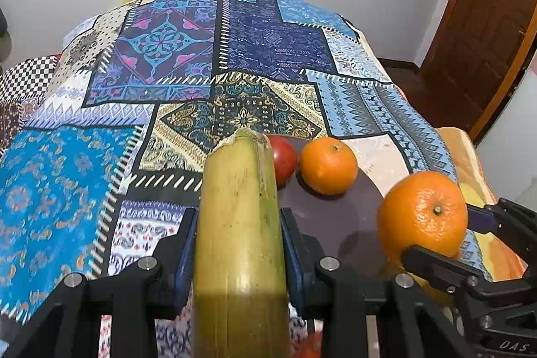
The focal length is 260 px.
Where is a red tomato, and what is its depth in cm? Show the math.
Pixel: (284, 151)
Endpoints: (280, 136), (288, 179)
Span in pixels = √((288 − 280)² + (179 − 136)²) = 44 px
Physical span ≈ 4.3 cm
Depth = focal length × physical span ÷ span in pixels = 260 × 4.3 ÷ 44 = 25.4 cm
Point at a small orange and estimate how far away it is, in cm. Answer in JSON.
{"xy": [327, 164], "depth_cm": 23.7}
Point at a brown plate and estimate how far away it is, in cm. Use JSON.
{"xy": [343, 222], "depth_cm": 23.5}
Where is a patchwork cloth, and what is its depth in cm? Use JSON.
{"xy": [88, 149], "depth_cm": 27.0}
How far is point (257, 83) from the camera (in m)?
0.355
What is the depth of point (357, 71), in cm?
42.5
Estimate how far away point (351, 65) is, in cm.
43.1
